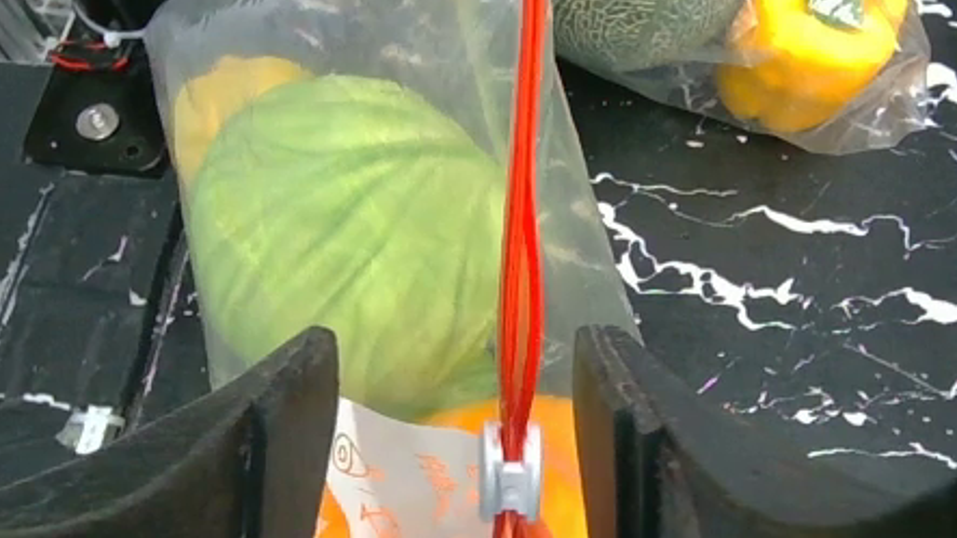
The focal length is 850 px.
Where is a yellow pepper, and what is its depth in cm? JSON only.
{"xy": [815, 31], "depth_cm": 34.7}
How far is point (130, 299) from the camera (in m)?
0.38
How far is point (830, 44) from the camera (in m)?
0.35
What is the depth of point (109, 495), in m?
0.07
